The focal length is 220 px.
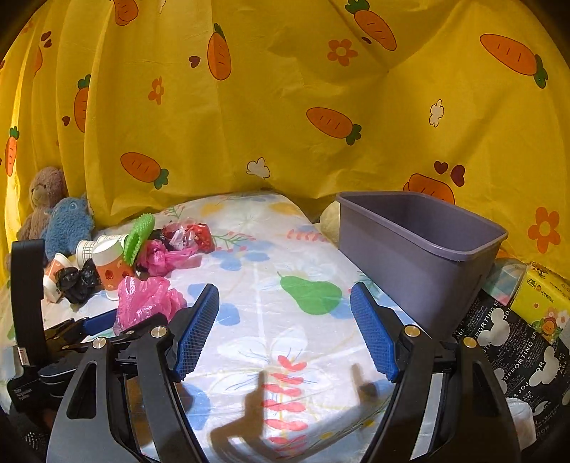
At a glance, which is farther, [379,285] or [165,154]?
[165,154]

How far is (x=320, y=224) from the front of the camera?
0.558 meters

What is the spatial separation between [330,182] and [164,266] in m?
0.502

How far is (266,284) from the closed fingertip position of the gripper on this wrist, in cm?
16.0

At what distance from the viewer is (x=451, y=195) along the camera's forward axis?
1.353 feet

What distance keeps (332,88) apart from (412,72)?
235mm

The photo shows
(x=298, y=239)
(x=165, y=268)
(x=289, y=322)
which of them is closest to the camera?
(x=289, y=322)

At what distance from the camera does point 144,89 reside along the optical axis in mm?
427

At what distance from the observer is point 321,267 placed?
0.304 metres

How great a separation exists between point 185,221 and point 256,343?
0.289 m

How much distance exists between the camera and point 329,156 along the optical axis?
60.2cm

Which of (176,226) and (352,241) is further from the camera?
(176,226)

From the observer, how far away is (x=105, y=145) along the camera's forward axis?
0.407 m

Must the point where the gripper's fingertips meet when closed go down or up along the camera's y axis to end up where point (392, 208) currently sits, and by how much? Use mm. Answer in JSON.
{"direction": "up", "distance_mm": 84}

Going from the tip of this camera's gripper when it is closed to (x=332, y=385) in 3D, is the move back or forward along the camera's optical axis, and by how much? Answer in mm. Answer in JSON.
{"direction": "forward", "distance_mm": 21}

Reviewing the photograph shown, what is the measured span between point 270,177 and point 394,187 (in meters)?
0.358

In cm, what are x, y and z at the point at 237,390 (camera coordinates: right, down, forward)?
(-3.9, 13.6, 15.2)

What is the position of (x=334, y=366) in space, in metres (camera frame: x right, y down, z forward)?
(0.046, 0.119, 0.168)

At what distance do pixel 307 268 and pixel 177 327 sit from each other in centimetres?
24.4

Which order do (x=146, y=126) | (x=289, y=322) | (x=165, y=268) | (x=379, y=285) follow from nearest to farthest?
(x=289, y=322) → (x=379, y=285) → (x=165, y=268) → (x=146, y=126)

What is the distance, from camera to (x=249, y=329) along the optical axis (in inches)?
8.55

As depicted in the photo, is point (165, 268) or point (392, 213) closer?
point (165, 268)

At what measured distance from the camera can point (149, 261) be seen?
0.290m

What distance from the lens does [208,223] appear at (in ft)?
1.528

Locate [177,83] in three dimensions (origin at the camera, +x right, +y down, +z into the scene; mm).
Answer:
(-253, -359, 393)

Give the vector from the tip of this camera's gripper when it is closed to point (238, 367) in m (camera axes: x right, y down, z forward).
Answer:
(-0.043, 0.088, 0.046)

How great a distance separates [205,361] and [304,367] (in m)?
0.096
